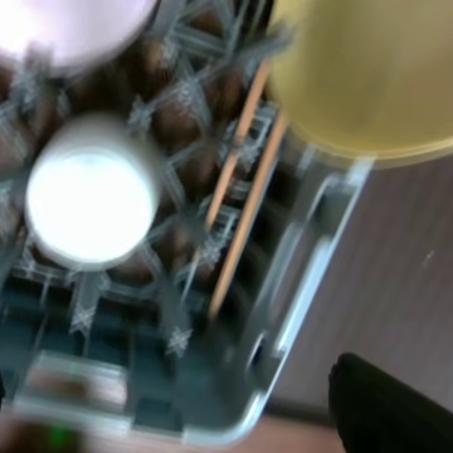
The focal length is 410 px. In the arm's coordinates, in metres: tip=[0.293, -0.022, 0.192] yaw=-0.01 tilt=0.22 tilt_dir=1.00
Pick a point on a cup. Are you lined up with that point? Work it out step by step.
Cup: at (89, 206)
Where the gripper would land: (139, 245)
Offset right in the image ≈ -0.021 m
Offset up in the image ≈ 0.019 m
Image right, in the arm's axes = (cos(yaw), sin(yaw)) = (cos(-0.01), sin(-0.01)) = (1.000, -0.010)
Image up, in the arm's axes = (-sin(yaw), cos(yaw)) = (0.010, 1.000)
Move = offset right × image right + offset up × image up = -0.021 × (1.000, -0.010) + 0.019 × (0.010, 1.000) = (-0.021, 0.019) m
Goal = tip + move = (0.293, -0.022) + (-0.021, 0.019) = (0.272, -0.003) m
Distance to move = √((-0.021)² + 0.019²) = 0.028 m
Lined up (within 0.02 m)? 0.028 ≥ 0.02, so no
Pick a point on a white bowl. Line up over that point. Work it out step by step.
White bowl: at (43, 25)
Where the gripper would land: (139, 245)
Offset right in the image ≈ -0.041 m
Offset up in the image ≈ 0.097 m
Image right, in the arm's axes = (cos(yaw), sin(yaw)) = (cos(-0.01), sin(-0.01)) = (1.000, -0.010)
Image up, in the arm's axes = (-sin(yaw), cos(yaw)) = (0.010, 1.000)
Move = offset right × image right + offset up × image up = -0.041 × (1.000, -0.010) + 0.097 × (0.010, 1.000) = (-0.040, 0.097) m
Goal = tip + move = (0.293, -0.022) + (-0.040, 0.097) = (0.253, 0.075) m
Distance to move = √((-0.040)² + 0.097²) = 0.105 m
Lined up before the move (within 0.02 m)? 0.105 ≥ 0.02, so no
